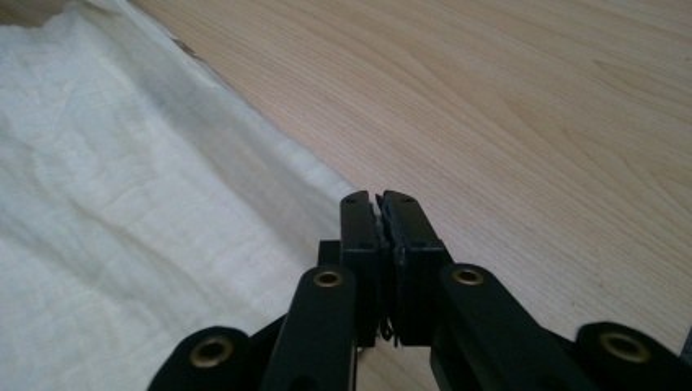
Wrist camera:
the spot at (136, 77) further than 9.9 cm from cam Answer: Yep.
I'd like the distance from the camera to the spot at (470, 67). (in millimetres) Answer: Somewhere near 199 mm.
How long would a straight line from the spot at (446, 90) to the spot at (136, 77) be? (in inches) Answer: Best guess: 7.1 in.
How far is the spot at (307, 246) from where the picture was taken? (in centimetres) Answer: 15.0 cm, roughly.
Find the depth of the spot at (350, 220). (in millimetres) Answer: Its depth is about 89 mm.
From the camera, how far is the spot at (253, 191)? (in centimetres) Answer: I'd say 16.6 cm.
